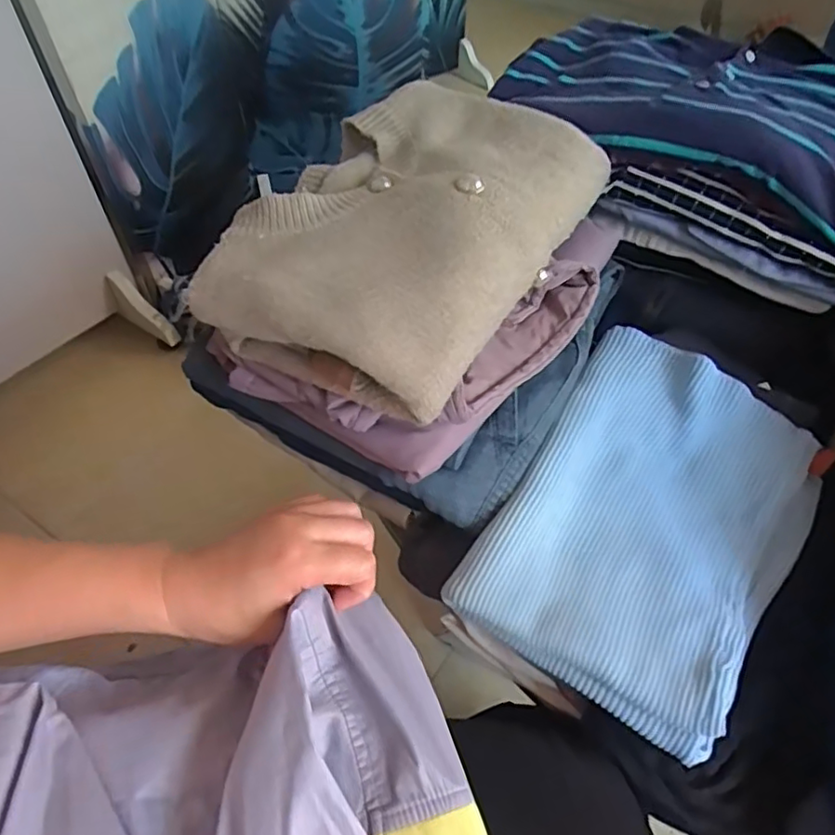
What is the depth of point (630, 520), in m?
0.40
